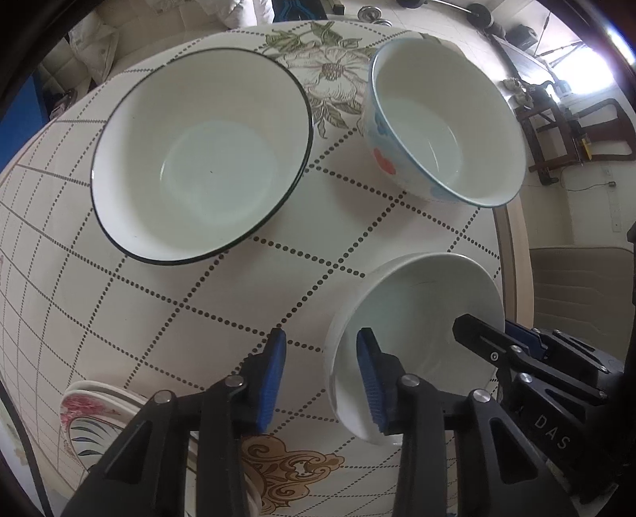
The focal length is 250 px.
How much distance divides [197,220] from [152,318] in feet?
0.241

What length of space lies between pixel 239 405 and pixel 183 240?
9.4cm

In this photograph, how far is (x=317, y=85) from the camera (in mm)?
140

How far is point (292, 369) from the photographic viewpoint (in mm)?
153

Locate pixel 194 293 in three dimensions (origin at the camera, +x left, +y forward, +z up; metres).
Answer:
(0.079, 0.140, -0.015)

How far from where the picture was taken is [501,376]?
0.087 meters

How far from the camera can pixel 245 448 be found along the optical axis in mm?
152

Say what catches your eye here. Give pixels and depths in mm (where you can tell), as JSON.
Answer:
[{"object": "table", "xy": [357, 247], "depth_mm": 153}, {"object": "deep bowl", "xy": [446, 127], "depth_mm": 157}, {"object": "plates", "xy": [92, 413]}, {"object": "rimmed bowl", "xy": [202, 155], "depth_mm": 134}]

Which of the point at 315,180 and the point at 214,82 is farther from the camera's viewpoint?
the point at 315,180

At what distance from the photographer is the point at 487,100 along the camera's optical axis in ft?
0.347

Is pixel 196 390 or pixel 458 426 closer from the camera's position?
pixel 458 426

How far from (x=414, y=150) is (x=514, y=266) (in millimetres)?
145

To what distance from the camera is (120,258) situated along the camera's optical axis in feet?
0.422

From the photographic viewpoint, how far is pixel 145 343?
13.6cm

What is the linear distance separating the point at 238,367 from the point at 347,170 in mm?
148

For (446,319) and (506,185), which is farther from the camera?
(446,319)

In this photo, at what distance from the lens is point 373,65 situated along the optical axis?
0.084 meters

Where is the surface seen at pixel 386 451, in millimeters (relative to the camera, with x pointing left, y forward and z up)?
(-62, 172, -166)
